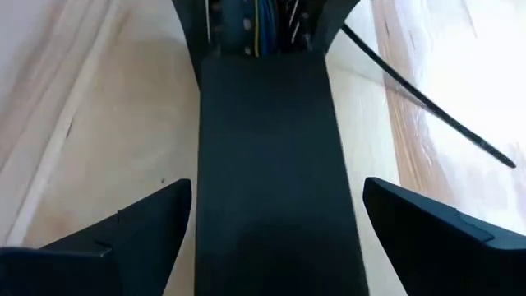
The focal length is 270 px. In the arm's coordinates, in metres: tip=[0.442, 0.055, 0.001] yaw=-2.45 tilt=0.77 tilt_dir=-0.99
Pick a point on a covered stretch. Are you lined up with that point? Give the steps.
Covered stretch: pixel (271, 164)
Going straight down, the gripper lands at: (288, 194)
Offset right in the image ≈ -0.010 m
Offset up in the image ≈ 0.003 m
Image right, in the arm's axes = (cos(yaw), sin(yaw)) = (cos(-2.45), sin(-2.45)) = (-0.770, -0.638)
Image up, in the arm's axes = (-sin(yaw), cos(yaw)) = (0.638, -0.770)
Move = offset right × image right + offset up × image up = -0.010 × (-0.770, -0.638) + 0.003 × (0.638, -0.770) = (0.010, 0.004) m
Goal = tip + move = (0.442, 0.055) + (0.010, 0.004) = (0.452, 0.059) m
Length of the move = √(0.010² + 0.004²) = 0.011 m
Lined up (within 0.02 m)? 0.011 < 0.02, so yes
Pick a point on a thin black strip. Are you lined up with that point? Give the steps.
Thin black strip: pixel (426, 99)
Going straight down, the gripper lands at: (288, 194)
Offset right in the image ≈ 0.103 m
Offset up in the image ≈ 0.074 m
Image right, in the arm's axes = (cos(yaw), sin(yaw)) = (cos(-2.45), sin(-2.45)) = (-0.770, -0.638)
Image up, in the arm's axes = (-sin(yaw), cos(yaw)) = (0.638, -0.770)
Move = offset right × image right + offset up × image up = 0.103 × (-0.770, -0.638) + 0.074 × (0.638, -0.770) = (-0.032, -0.123) m
Goal = tip + move = (0.442, 0.055) + (-0.032, -0.123) = (0.410, -0.068) m
Length of the move = √((-0.032)² + (-0.123)²) = 0.127 m
Lined up (within 0.02 m)? 0.127 ≥ 0.02, so no
